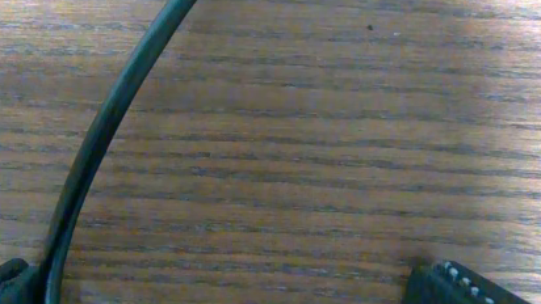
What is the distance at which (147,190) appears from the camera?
9.7cm

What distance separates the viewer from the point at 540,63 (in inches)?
4.05

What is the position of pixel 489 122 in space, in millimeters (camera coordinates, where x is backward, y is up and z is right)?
(-102, 7, 50)

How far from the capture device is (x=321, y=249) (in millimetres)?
100

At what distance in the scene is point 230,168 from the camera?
98 mm

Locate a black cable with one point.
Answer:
[110,121]

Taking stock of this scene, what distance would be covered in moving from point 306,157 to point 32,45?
0.069m

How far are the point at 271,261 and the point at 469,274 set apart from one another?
0.041 metres

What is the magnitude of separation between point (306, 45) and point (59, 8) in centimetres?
5.8

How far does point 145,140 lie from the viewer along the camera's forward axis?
0.316 feet

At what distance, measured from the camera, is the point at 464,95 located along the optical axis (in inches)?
4.00

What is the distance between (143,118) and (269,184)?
0.107 feet

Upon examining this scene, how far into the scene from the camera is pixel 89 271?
96 millimetres

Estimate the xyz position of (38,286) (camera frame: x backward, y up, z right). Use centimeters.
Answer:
(-9.3, -3.1, -5.3)

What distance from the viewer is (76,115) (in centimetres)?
9.5
